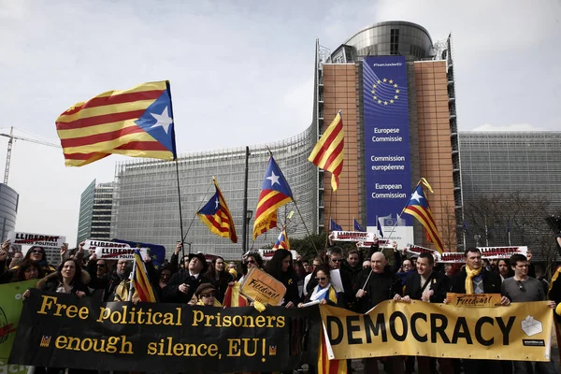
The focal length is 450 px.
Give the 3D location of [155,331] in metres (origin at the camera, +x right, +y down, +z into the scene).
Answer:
(-1.56, 1.80, 5.66)

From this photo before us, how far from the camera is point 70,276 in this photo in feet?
19.8

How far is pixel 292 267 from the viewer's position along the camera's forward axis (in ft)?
22.4

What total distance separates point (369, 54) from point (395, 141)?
66.9 feet

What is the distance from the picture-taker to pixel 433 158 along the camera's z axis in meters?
63.8

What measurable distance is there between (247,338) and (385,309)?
6.05ft

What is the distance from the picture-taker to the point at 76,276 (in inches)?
240

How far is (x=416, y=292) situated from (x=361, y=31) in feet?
251

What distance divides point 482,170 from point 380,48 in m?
28.0

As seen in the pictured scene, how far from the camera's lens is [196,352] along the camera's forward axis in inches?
221

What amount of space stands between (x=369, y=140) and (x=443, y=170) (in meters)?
11.3

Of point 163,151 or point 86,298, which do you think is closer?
point 86,298

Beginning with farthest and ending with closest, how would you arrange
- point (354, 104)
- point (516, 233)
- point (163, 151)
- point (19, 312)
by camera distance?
point (354, 104), point (516, 233), point (163, 151), point (19, 312)

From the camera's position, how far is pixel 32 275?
6.20 meters

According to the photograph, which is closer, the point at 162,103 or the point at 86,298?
the point at 86,298

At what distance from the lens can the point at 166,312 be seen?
226 inches

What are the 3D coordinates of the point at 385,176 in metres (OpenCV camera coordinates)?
(14.30, -1.46, 61.78)

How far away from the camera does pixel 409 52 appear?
248 feet

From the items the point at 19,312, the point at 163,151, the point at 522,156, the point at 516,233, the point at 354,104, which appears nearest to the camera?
the point at 19,312

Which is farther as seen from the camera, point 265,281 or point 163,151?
point 163,151

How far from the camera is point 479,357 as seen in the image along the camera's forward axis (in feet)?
19.0

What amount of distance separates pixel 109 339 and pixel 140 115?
3.95m

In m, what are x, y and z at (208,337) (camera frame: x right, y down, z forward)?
(-0.89, 1.87, 5.68)
